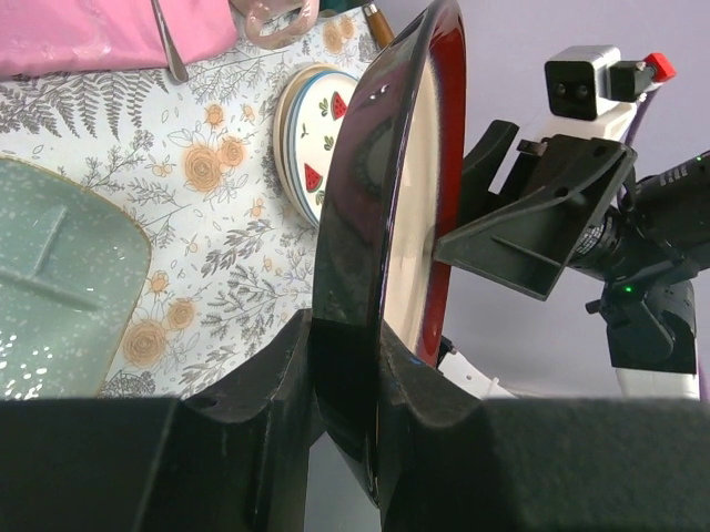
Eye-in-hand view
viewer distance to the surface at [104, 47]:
32.6 centimeters
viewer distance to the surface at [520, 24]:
58.0 centimeters
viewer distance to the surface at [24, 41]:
28.2 centimeters
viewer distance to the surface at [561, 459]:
3.1 centimeters
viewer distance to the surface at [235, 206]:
45.3 centimeters
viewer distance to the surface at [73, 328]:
30.9 centimeters
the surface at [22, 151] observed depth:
30.0 centimeters
